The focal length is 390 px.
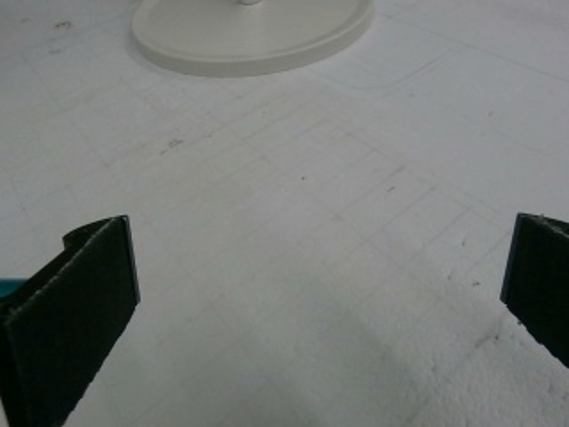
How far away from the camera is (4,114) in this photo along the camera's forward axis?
26.6 cm

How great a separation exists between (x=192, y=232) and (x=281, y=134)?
8.3 cm

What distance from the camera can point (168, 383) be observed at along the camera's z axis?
13.8cm

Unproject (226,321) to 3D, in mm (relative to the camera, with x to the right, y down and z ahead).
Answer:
(-23, 43, 153)

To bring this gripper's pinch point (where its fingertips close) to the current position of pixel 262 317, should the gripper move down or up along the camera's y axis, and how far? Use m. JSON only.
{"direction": "down", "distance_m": 0.035}

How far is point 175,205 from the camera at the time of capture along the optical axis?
0.643 feet

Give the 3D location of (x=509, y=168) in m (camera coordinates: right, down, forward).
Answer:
(0.113, -0.023, 0.196)

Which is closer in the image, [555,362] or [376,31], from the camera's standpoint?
[555,362]

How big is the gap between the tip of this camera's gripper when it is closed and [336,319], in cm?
5.3

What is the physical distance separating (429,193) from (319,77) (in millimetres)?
123

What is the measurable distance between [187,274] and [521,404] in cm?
13.1

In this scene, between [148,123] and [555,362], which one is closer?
[555,362]

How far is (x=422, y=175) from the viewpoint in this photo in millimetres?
197

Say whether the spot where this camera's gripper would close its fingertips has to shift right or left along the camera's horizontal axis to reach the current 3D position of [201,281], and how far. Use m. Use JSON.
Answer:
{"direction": "left", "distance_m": 0.042}

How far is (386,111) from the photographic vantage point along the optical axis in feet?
0.770

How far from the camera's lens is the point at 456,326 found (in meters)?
0.145

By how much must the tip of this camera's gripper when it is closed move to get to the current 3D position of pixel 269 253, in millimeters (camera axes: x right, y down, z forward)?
(-13, 11, 60)

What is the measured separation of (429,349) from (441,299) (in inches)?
0.86

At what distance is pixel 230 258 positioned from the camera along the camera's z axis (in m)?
0.172

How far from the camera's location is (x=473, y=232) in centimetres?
17.2

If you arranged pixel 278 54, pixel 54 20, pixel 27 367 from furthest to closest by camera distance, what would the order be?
pixel 54 20
pixel 278 54
pixel 27 367

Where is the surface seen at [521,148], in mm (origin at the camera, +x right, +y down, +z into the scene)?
(125, -34, 204)

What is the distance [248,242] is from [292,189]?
0.039 metres

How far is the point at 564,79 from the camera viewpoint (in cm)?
24.3

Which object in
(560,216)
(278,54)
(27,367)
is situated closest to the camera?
(27,367)

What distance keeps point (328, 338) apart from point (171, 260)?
7.7 centimetres

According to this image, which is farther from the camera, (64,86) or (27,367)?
(64,86)
